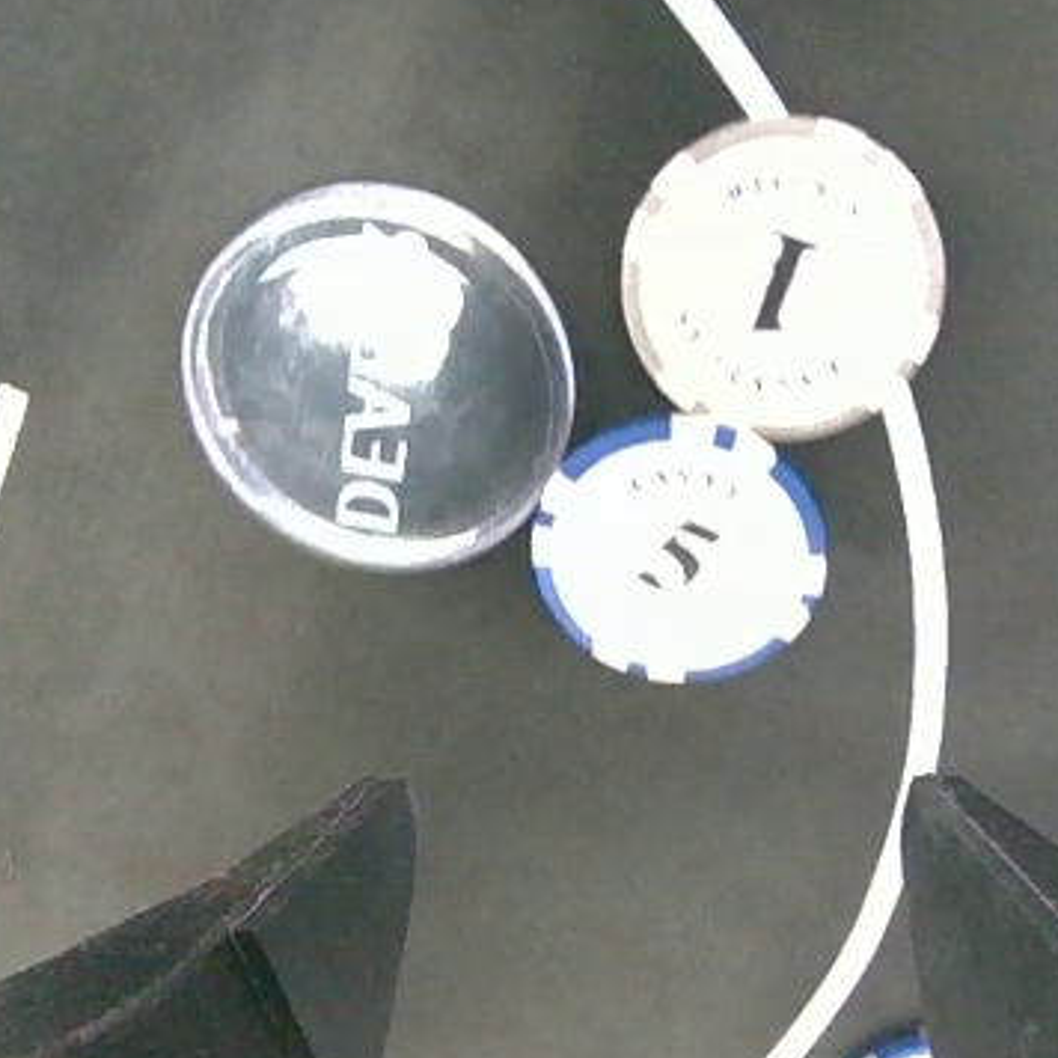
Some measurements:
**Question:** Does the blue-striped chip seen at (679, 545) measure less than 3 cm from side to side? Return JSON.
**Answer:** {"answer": false}

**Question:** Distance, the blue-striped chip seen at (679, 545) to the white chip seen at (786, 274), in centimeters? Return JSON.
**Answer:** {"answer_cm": 3.9}

